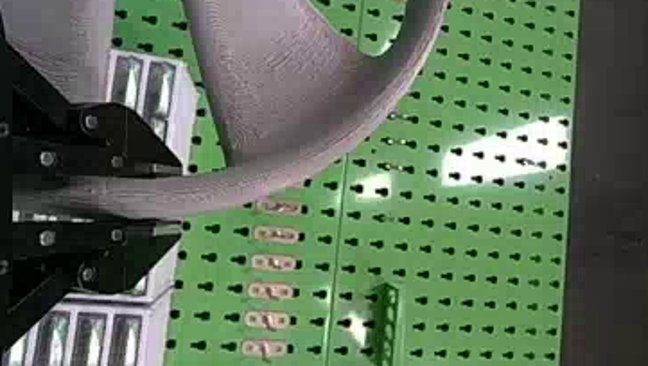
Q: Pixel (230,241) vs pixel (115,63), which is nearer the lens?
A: Pixel (115,63)
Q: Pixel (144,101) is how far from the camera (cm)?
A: Roughly 52 centimeters
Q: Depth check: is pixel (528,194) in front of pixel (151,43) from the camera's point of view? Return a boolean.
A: False
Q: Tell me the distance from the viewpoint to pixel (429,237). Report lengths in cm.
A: Roughly 73 centimeters
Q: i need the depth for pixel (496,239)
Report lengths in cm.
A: Roughly 75 centimeters
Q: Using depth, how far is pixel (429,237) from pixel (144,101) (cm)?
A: Roughly 53 centimeters
